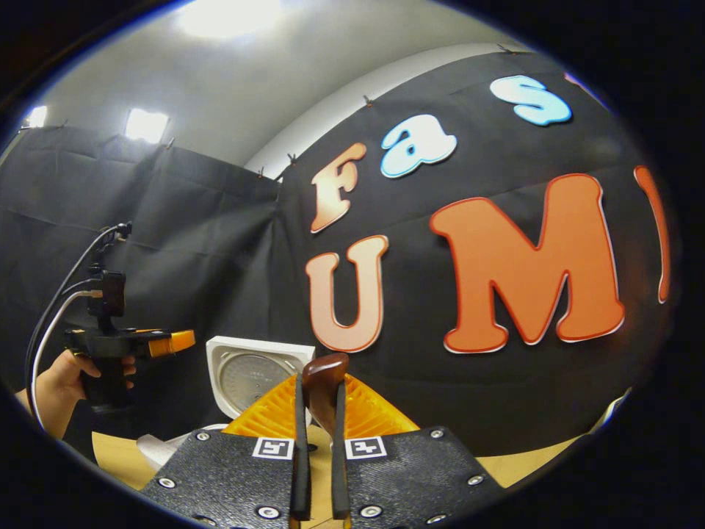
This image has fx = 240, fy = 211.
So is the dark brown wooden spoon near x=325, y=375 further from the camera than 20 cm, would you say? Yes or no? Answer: no
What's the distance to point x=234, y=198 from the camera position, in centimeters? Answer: 107.8 cm
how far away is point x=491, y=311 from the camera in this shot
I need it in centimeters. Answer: 36.5 cm
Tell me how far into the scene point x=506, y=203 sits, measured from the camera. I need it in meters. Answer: 0.367 m
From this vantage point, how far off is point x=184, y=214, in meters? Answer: 0.870 m
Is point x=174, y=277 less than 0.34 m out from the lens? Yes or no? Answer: no
